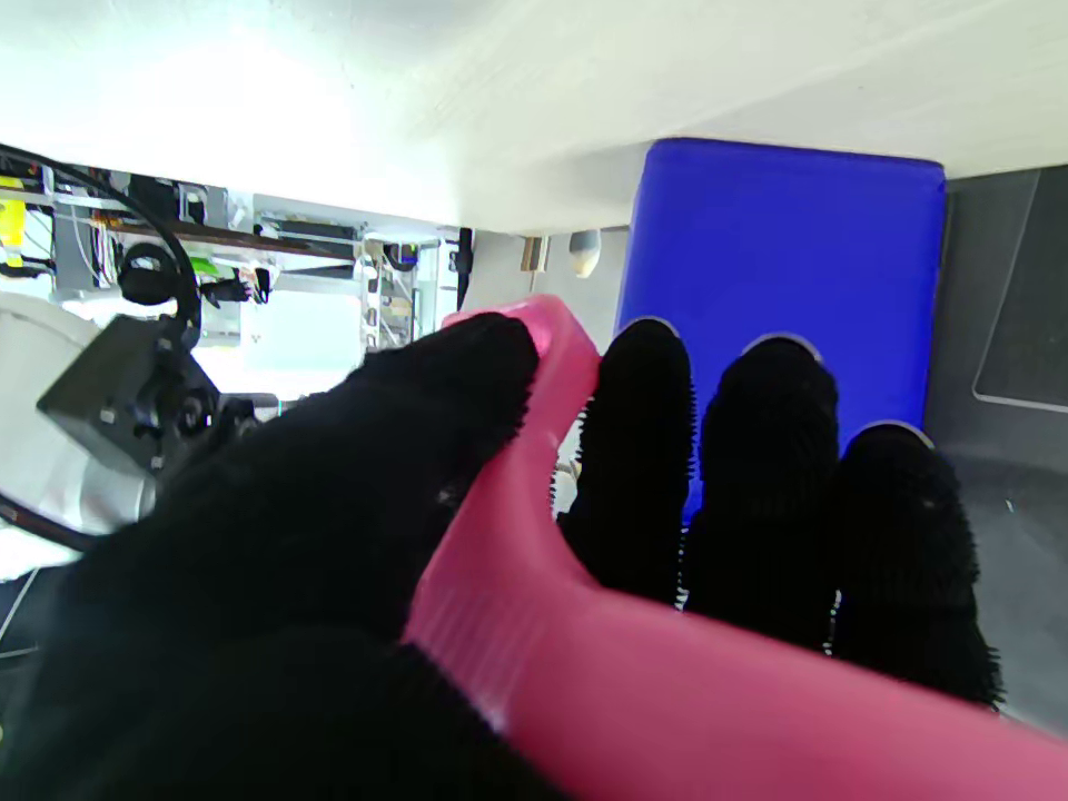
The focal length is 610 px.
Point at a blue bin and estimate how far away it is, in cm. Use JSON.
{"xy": [784, 235], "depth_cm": 38.0}
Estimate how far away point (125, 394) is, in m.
0.178
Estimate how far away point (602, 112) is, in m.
0.346
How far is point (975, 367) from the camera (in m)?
0.459
